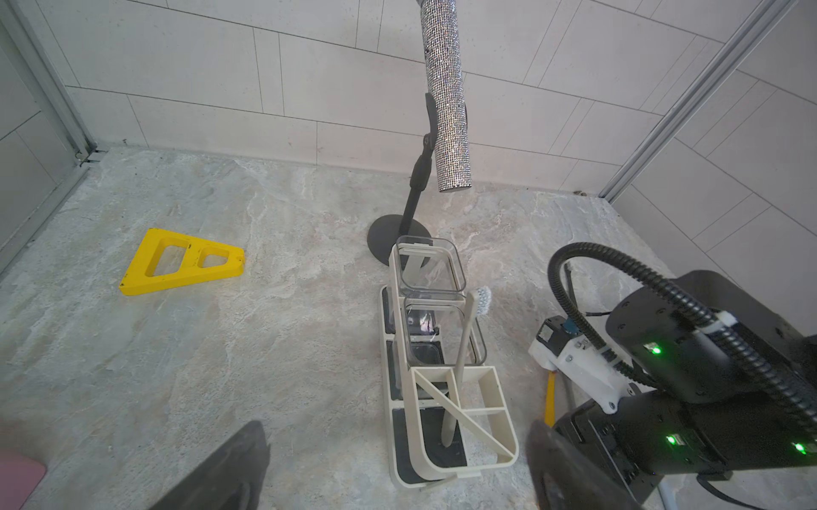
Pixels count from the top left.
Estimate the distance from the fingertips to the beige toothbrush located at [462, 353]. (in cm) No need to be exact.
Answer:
Around 16 centimetres.
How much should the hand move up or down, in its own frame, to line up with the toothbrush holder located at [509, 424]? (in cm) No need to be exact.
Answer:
Down 12 centimetres.
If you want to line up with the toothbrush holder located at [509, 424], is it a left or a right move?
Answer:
Right.
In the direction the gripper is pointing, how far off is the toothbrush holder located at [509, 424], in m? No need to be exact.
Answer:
Around 0.09 metres.
